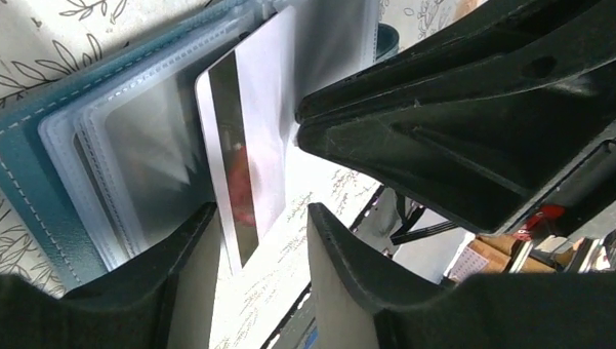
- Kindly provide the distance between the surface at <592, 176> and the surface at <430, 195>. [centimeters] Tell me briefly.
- The distance from the surface at <592, 176> to the surface at <430, 195> is 4.9cm.
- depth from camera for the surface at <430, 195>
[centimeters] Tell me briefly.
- The surface at <430, 195> is at a depth of 16.6cm.
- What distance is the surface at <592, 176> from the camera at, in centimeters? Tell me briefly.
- The surface at <592, 176> has a depth from the camera of 14.3cm.
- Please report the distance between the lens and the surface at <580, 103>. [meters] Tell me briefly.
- The camera is separated from the surface at <580, 103> by 0.133m.
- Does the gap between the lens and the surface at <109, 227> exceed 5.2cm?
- yes
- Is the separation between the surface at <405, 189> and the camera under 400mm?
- yes
